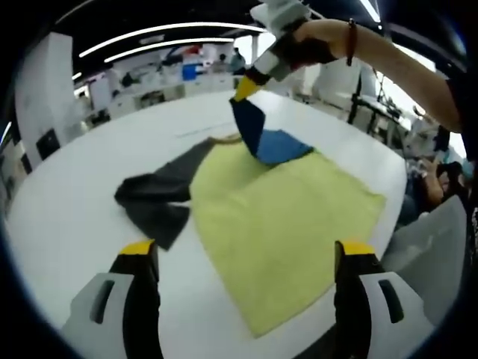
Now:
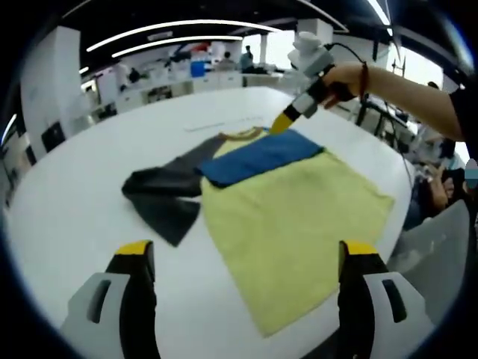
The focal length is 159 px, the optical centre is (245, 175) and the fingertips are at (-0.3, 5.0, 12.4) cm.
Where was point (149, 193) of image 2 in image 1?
[140, 199]
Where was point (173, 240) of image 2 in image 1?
[164, 244]
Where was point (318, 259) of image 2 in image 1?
[308, 260]
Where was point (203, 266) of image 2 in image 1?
[193, 269]
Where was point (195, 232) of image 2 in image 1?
[185, 237]
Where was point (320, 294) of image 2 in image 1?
[311, 294]
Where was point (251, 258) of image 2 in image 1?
[240, 260]
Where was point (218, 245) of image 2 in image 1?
[207, 249]
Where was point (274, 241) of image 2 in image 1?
[263, 243]
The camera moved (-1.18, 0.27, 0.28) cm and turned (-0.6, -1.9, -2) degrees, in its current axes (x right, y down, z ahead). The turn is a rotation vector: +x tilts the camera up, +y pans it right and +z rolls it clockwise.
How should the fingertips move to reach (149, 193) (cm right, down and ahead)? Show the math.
Same point in image 1: (140, 199)
Lens distortion: too large to triangulate
Depth ≈ 23.3 cm
Right of the camera ≈ -16.1 cm
Down from the camera ≈ 3.0 cm
From the fingertips = (right, down, depth) - fingertips = (-16.1, 3.0, 23.3) - (-0.3, 5.0, 12.4) = (-15.8, -2.0, 10.9) cm
Would the fingertips close on that exact spot? no
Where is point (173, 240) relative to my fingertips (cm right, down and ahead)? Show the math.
Same point in image 1: (164, 244)
Lens distortion: too large to triangulate
Depth ≈ 19.3 cm
Right of the camera ≈ -10.1 cm
Down from the camera ≈ 9.0 cm
From the fingertips = (right, down, depth) - fingertips = (-10.1, 9.0, 19.3) - (-0.3, 5.0, 12.4) = (-9.8, 4.0, 6.9) cm
Would the fingertips close on that exact spot? no
